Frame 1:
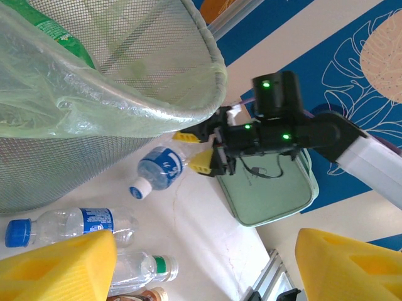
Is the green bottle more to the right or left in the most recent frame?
left
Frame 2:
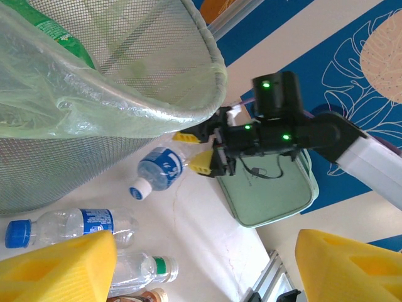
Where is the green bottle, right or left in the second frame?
left
